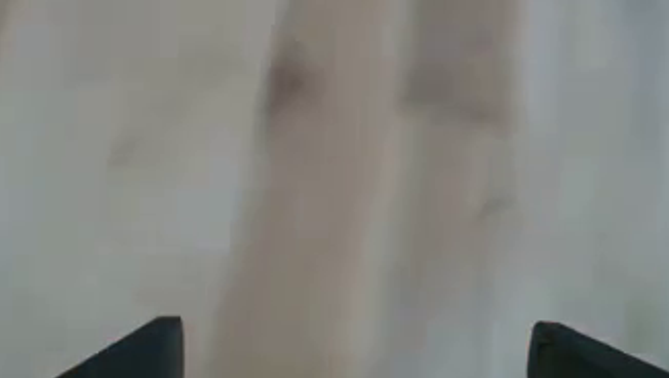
Q1. What's the depth to the spot at pixel (x=329, y=370)?
A) 28 centimetres
B) 39 centimetres
C) 56 centimetres
D) 19 centimetres
A1. D) 19 centimetres

Q2. What is the depth value of the spot at pixel (x=111, y=374)?
A) 4 centimetres
B) 8 centimetres
A2. B) 8 centimetres

Q3. Looking at this photo, what's the depth of the spot at pixel (x=128, y=218)?
A) 20 centimetres
B) 12 centimetres
C) 34 centimetres
A3. A) 20 centimetres

Q4. Between the spot at pixel (x=111, y=374) and the spot at pixel (x=329, y=370), what's the distance?
A) 7 centimetres
B) 4 centimetres
C) 22 centimetres
D) 12 centimetres
A4. D) 12 centimetres

Q5. Tell me the distance between the spot at pixel (x=154, y=206) and the spot at pixel (x=526, y=134).
A) 12 centimetres
B) 21 centimetres
C) 36 centimetres
D) 7 centimetres
A5. A) 12 centimetres

Q6. Judge whether the spot at pixel (x=526, y=134) lies more than 9.7 centimetres away from the camera.
A) No
B) Yes
A6. B) Yes

Q7. depth of the spot at pixel (x=663, y=311)
A) 44 centimetres
B) 21 centimetres
C) 94 centimetres
A7. B) 21 centimetres

